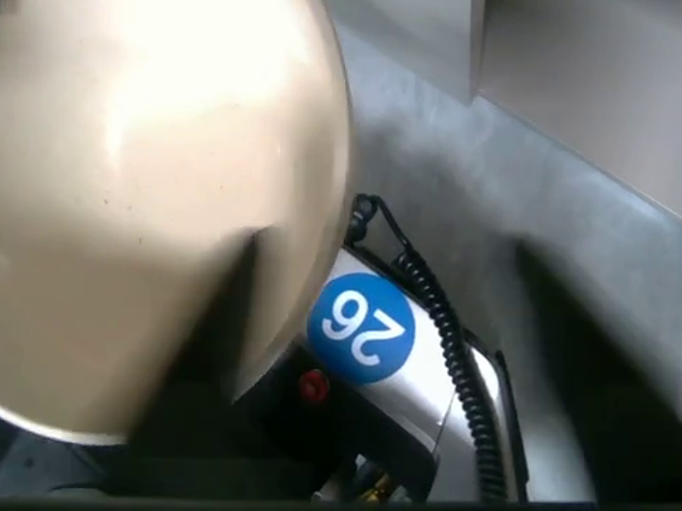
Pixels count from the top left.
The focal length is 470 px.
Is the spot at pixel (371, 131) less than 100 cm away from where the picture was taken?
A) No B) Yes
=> B) Yes
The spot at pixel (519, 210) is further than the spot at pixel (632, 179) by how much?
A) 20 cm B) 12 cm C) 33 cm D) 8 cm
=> B) 12 cm
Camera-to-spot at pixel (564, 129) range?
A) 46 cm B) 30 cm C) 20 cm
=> A) 46 cm
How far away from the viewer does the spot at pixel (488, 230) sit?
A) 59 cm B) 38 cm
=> A) 59 cm
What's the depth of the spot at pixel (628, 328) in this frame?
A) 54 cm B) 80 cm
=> A) 54 cm
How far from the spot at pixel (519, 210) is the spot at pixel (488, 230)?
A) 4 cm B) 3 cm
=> A) 4 cm
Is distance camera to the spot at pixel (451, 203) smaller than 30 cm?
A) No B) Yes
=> A) No
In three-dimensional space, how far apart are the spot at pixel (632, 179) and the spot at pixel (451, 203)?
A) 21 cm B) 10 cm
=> A) 21 cm
